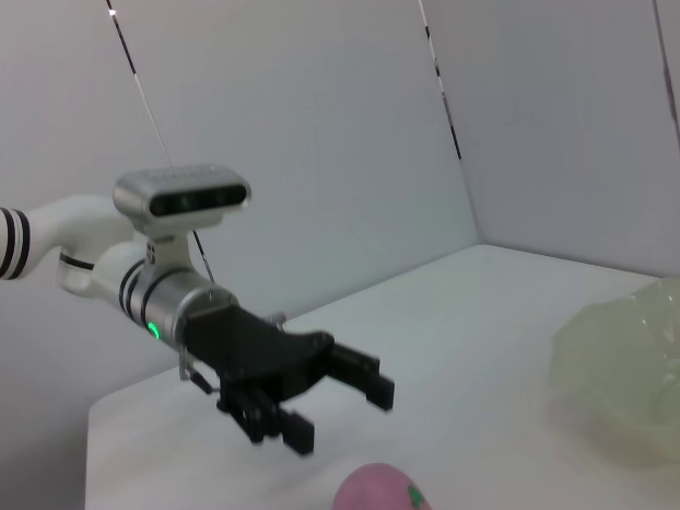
Q: distance camera the spot at pixel <629, 396>
Report lengths in cm.
A: 45.9 cm.
Q: distance camera the spot at pixel <476, 416>
Report lengths in cm.
A: 53.5 cm.
Q: distance camera the spot at pixel <500, 452>
Report lengths in cm.
A: 47.8 cm.
Q: distance camera the spot at pixel <199, 454>
Report lengths in cm.
A: 61.9 cm.
Q: distance camera the spot at pixel <213, 427>
Report lengths in cm.
A: 67.0 cm.
